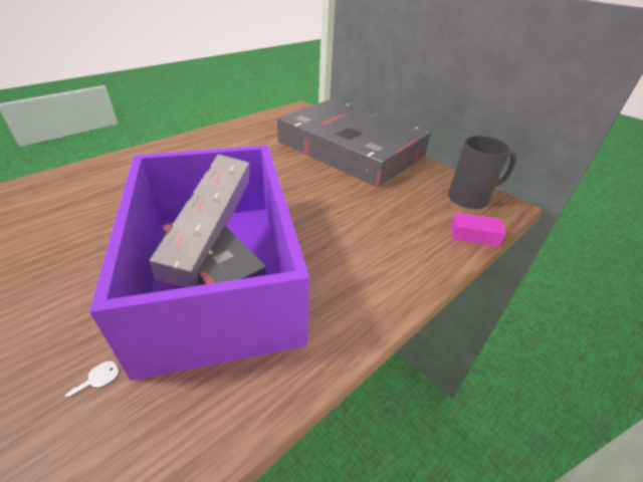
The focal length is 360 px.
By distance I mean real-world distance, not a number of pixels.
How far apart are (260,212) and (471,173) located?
14.94 inches

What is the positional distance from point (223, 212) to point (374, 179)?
14.30 inches

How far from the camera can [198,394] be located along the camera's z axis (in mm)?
390

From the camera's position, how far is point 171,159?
0.55 m

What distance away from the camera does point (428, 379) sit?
55.21 inches

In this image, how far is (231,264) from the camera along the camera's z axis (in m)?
0.41

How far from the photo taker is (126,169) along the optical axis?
73.8cm

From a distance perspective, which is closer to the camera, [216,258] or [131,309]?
[131,309]

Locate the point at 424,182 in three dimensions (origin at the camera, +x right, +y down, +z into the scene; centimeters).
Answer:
(21.3, -12.1, 74.7)

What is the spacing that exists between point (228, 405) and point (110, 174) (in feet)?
1.84

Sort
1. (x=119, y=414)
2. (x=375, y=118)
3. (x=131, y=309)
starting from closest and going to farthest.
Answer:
(x=131, y=309)
(x=119, y=414)
(x=375, y=118)

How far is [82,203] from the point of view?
25.34 inches

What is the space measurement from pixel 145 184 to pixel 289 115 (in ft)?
1.34

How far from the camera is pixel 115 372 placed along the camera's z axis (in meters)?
0.40

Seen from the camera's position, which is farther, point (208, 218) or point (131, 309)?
point (208, 218)

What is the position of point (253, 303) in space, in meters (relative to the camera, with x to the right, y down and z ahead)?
(-0.069, 0.064, 0.367)

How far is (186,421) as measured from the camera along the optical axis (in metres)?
0.37

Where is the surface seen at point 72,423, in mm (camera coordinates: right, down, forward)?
(-249, 183, 362)

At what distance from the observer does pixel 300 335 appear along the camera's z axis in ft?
1.39

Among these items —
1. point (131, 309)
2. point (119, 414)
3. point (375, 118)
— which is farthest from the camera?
point (375, 118)

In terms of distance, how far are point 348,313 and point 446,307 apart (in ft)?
2.59

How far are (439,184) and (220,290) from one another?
548 mm
